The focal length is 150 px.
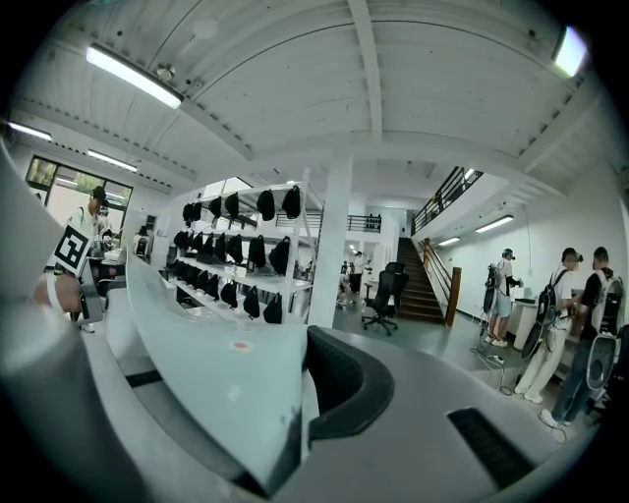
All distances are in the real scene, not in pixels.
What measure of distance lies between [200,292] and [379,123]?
268.0 centimetres

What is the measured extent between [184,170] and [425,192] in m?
7.639

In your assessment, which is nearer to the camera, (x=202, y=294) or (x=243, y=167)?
(x=202, y=294)

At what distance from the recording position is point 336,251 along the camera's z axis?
1.426 meters

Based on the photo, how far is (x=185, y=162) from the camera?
217.3cm

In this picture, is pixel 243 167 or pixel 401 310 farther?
pixel 401 310

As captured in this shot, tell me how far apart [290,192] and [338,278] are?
881 mm

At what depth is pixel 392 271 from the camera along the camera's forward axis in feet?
6.773

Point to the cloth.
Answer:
[211,364]

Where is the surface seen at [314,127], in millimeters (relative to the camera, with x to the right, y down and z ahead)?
(37, -1541, 1492)

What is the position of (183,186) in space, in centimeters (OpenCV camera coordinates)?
(-321.9, -169.2, 284.5)

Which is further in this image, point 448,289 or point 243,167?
point 448,289

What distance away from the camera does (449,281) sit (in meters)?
2.754

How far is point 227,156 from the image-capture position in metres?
2.094

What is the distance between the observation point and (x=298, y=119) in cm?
139.1

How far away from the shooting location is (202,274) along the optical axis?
1.359 metres

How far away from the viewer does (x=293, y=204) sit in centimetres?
103.9

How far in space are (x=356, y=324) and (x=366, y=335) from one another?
1.322 feet
